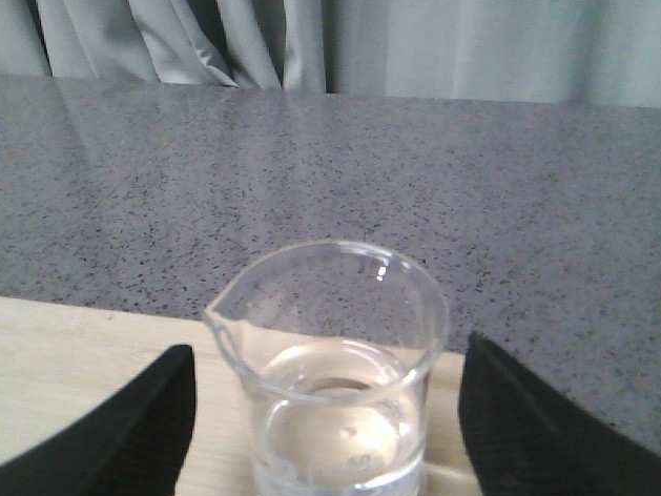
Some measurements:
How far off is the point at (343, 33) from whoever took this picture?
about 45.5 cm
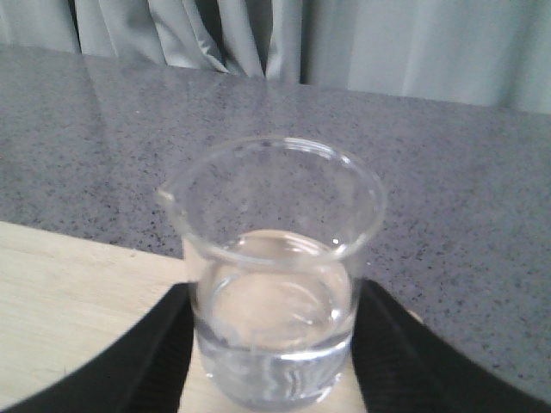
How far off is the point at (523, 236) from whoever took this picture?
about 25.8 cm
